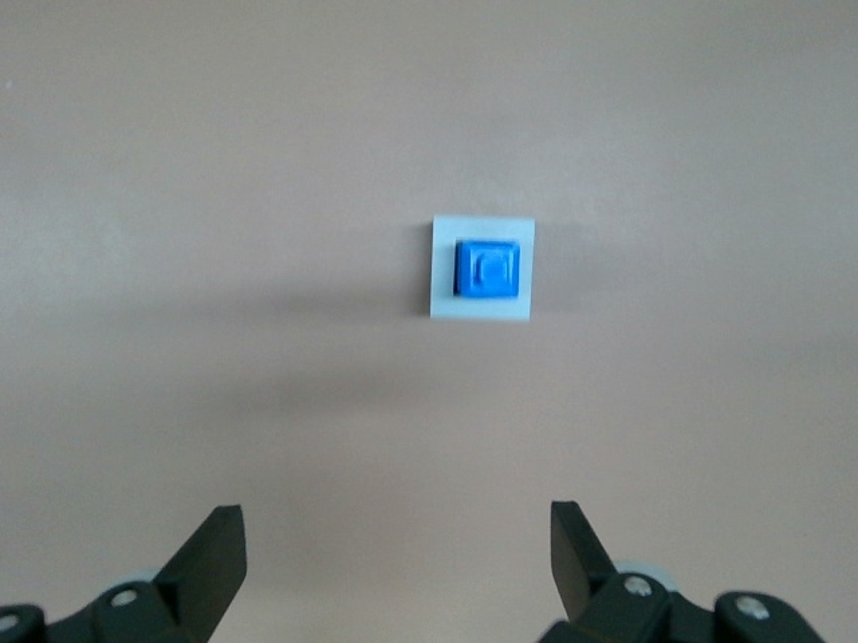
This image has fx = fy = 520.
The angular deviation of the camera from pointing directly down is 7°.
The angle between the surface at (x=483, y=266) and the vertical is 86°.
